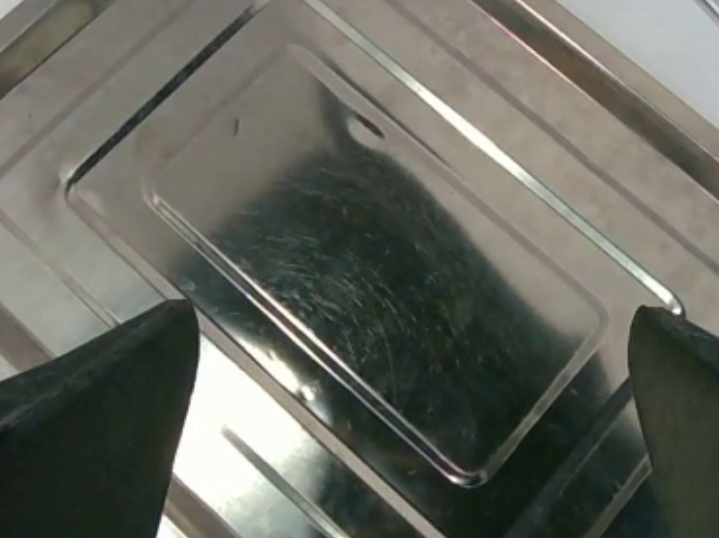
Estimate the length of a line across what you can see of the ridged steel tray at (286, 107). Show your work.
Real size ≈ 32.2 cm
Edges: (14, 9), (656, 527)
Size in the image = sqrt((656 - 14)^2 + (527 - 9)^2) = 825 px
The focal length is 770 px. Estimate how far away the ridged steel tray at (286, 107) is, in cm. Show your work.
Depth = focal length * real size / size in the image = 770 * 32.2 / 825 = 30.1 cm
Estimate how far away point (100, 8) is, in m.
0.317
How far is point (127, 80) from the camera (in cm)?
31.2
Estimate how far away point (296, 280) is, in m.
0.296
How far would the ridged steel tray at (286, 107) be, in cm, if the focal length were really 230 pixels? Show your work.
Depth = focal length * real size / size in the image = 230 * 32.2 / 825 = 9.0 cm
